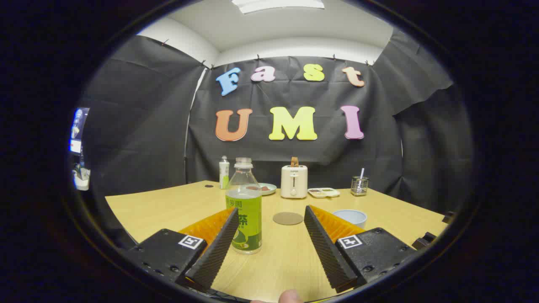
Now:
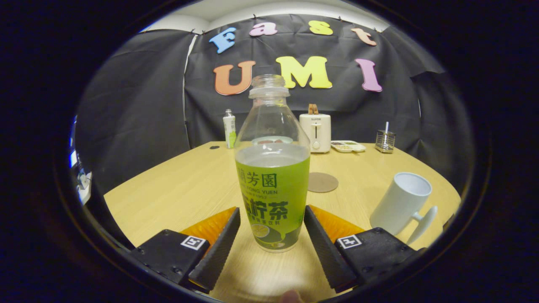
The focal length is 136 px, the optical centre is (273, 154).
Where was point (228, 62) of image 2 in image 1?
[229, 107]
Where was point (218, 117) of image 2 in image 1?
[215, 160]
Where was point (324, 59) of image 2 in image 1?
[312, 110]
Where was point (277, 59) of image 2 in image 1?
[271, 110]
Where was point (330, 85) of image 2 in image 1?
[315, 136]
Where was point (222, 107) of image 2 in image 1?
[219, 152]
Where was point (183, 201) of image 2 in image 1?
[182, 221]
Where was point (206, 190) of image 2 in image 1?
[200, 217]
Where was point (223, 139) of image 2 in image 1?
[217, 180]
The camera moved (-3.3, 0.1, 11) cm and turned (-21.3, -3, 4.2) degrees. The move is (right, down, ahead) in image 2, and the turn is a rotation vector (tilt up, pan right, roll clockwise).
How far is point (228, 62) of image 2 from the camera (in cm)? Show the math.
In image 1: (229, 107)
Lens distortion: too large to triangulate
Depth by eye: about 67.5 cm
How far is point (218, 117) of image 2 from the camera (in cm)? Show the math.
In image 1: (215, 160)
Lens distortion: too large to triangulate
Depth by eye: about 79.7 cm
